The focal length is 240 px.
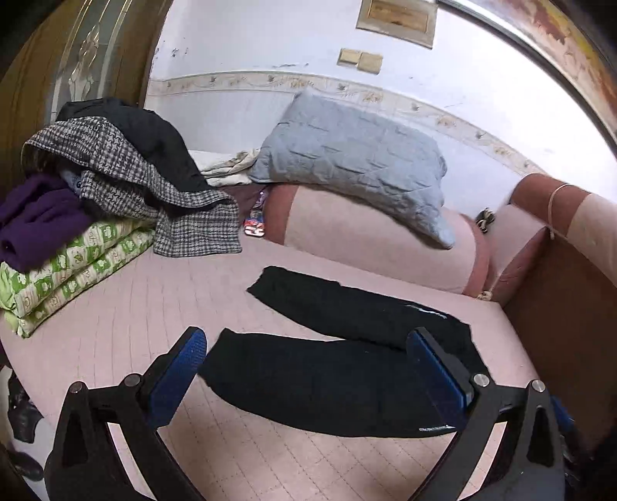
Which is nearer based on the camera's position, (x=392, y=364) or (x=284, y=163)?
(x=392, y=364)

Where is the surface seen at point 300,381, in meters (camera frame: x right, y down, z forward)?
(-0.009, 0.182, 0.320)

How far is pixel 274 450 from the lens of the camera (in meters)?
0.220

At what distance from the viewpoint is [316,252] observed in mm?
725

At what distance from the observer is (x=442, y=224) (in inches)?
24.72

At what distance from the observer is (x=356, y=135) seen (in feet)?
2.201

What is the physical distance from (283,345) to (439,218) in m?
0.561

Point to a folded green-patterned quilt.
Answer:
(73, 270)

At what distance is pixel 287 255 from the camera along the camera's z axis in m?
0.667

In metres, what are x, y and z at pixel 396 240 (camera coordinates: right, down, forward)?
(0.269, -0.056, 0.674)

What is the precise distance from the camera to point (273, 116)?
2.834 feet

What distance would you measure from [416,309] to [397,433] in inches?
12.56

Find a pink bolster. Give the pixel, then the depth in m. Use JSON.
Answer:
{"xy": [378, 239], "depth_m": 0.682}

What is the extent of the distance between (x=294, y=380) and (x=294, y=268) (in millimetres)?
332

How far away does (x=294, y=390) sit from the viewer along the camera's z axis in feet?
1.005

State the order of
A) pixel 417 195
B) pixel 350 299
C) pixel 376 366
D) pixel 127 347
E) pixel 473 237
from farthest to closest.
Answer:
pixel 473 237
pixel 417 195
pixel 350 299
pixel 376 366
pixel 127 347

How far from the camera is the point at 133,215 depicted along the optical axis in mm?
412

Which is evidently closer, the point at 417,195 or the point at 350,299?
the point at 350,299

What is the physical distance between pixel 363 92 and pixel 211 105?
26.94 inches

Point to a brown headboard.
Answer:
(563, 316)

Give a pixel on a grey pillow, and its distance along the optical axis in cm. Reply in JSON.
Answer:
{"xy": [355, 162], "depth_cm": 63.2}
